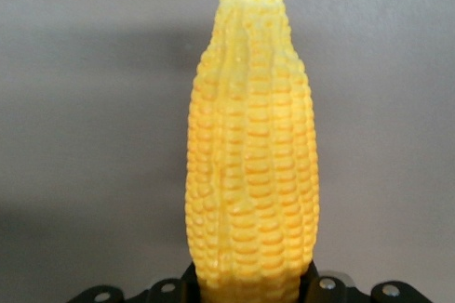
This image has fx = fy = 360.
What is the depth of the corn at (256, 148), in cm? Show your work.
Actual size ≈ 4.3 cm
Edge pixels: (188, 148), (315, 148)
Size in the image = 315 - 188 = 127 px
Distance = focal length × actual size / size in the image = 360 × 4.3 / 127 = 12.2 cm
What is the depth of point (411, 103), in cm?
26.8
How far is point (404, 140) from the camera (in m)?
0.277
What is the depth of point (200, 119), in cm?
11.7
